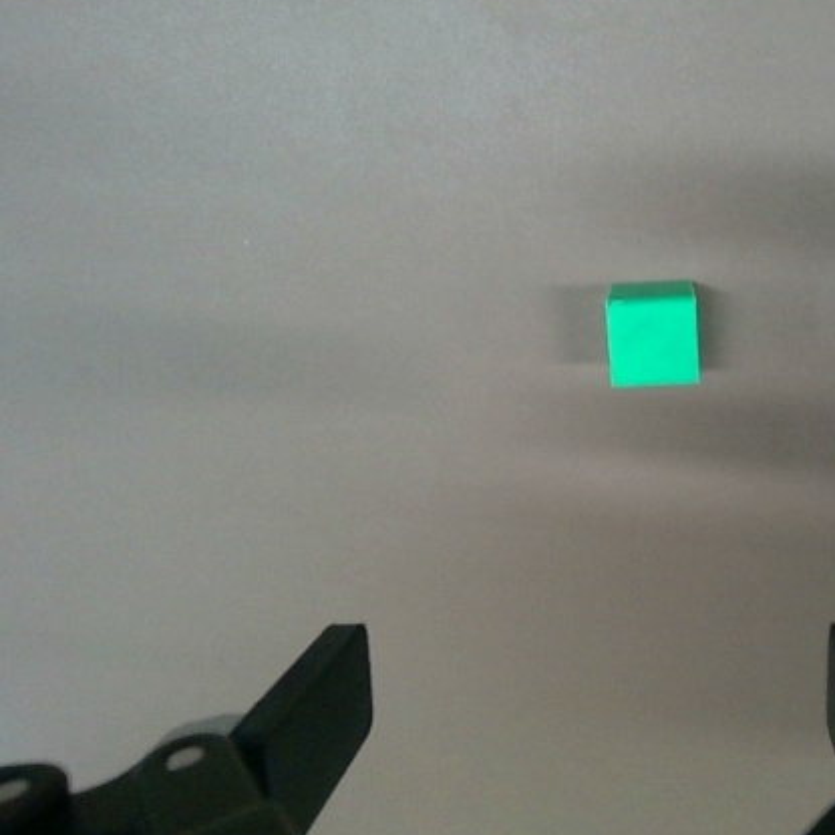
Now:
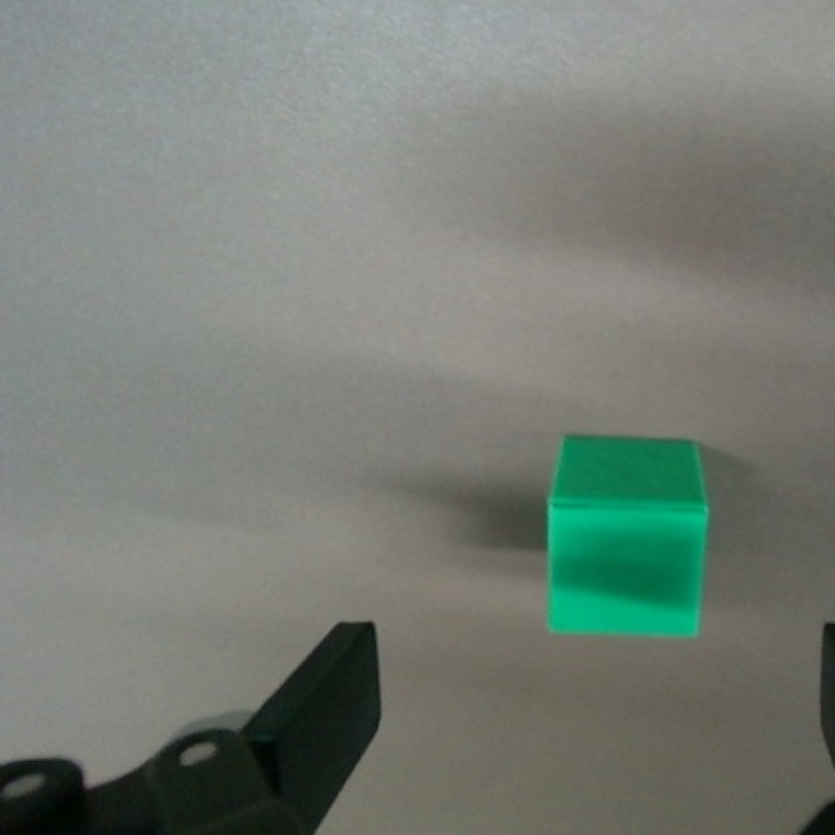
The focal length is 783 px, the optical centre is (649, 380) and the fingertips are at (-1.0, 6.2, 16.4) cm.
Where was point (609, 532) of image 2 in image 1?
[641, 317]
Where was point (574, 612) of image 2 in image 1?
[631, 374]
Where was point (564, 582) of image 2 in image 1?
[618, 351]
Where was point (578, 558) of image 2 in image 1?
[625, 335]
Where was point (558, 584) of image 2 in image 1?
[615, 353]
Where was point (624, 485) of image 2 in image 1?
[651, 295]
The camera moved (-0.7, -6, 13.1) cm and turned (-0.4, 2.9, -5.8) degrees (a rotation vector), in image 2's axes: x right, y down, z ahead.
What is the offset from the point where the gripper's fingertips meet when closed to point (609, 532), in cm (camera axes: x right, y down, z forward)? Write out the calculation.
Match in image 1: (641, 317)
Lens distortion: small
Without the rotation = (641, 317) rotated by (0.4, -2.9, 5.8) degrees = (608, 309)
Shift in y = 309 - 532 = -223 px
Pixels from centre = 309 - 380 = -71 px
Depth = (focal length * move down - pixels from centre * move ahead) / shift = (783 * (-6) - (-71) * 13.1) / (-223) = (-4698 - (-930.1)) / (-223) = -3767.9 / (-223) = 16.9 cm
Right of the camera = (x - centre x) * depth / focal length = (609 - 649) * 16.9 / 783 = -0.9 cm
Down from the camera = (y - centre y) * depth / focal length = (532 - 380) * 16.9 / 783 = 3.3 cm
From the fingertips = (right, down, depth) - fingertips = (-0.9, 3.3, 16.9) - (-1.0, 6.2, 16.4) = (0.1, -2.9, 0.5) cm
Between the fingers? no
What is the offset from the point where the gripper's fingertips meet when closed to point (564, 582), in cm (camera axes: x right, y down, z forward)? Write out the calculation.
Match in image 1: (618, 351)
Lens distortion: small
Without the rotation = (618, 351) rotated by (0.4, -2.9, 5.8) degrees = (582, 340)
Shift in y = 340 - 582 = -242 px
Pixels from centre = 340 - 380 = -40 px
Depth = (focal length * move down - pixels from centre * move ahead) / shift = (783 * (-6) - (-40) * 13.1) / (-242) = (-4698 - (-524)) / (-242) = -4174 / (-242) = 17.2 cm
Right of the camera = (x - centre x) * depth / focal length = (564 - 649) * 17.2 / 783 = -1.9 cm
Down from the camera = (y - centre y) * depth / focal length = (582 - 380) * 17.2 / 783 = 4.4 cm
From the fingertips = (right, down, depth) - fingertips = (-1.9, 4.4, 17.2) - (-1.0, 6.2, 16.4) = (-0.9, -1.8, 0.8) cm
Between the fingers? maybe
